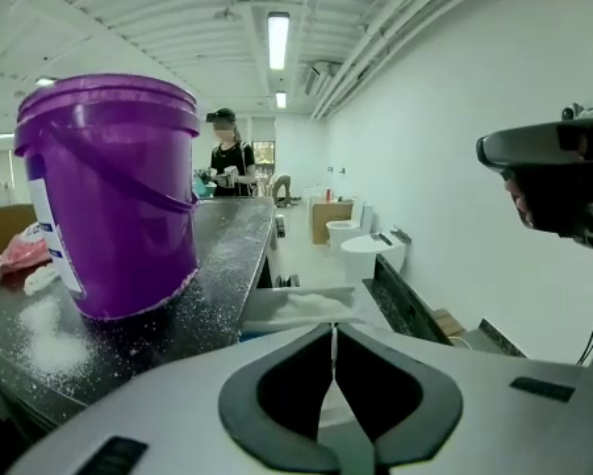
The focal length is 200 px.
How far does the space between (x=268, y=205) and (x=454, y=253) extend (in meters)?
1.378

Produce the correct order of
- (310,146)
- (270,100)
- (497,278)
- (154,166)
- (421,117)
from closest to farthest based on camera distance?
(154,166), (497,278), (421,117), (270,100), (310,146)

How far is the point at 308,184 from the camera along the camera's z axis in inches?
194.23

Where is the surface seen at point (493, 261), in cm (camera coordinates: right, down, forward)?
(114.2, 16.1, 82.3)

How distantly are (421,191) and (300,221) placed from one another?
105.78 inches

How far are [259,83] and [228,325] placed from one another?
14.760 ft

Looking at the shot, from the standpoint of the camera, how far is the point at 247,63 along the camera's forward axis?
2.552m

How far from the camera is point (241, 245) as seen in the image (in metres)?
0.277

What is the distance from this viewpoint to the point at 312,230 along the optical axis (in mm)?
2925

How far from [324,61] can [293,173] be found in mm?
2753

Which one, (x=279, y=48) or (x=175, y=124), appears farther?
(x=279, y=48)

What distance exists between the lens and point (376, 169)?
235.5cm

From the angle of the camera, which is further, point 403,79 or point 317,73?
point 317,73

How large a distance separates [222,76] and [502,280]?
468.0cm

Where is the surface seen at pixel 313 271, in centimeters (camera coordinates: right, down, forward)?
(20.0, 41.3, 235.8)

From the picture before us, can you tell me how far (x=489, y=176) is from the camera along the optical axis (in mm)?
819

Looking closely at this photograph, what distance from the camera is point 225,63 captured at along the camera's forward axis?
2517 mm

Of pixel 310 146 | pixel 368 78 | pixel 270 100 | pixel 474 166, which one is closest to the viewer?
pixel 474 166

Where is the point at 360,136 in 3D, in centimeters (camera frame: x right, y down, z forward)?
(99.0, -161.7, 279.2)

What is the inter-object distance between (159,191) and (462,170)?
1.589 metres

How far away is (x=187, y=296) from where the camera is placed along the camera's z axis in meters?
0.170

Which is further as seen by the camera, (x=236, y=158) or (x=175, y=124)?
(x=236, y=158)

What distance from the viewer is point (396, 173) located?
1.889m
